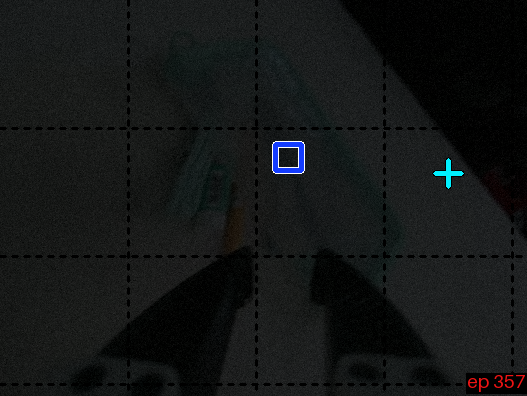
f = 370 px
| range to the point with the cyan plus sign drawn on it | 43.5 centimetres |
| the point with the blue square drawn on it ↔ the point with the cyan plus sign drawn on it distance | 23.3 centimetres |
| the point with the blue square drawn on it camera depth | 30.3 centimetres |
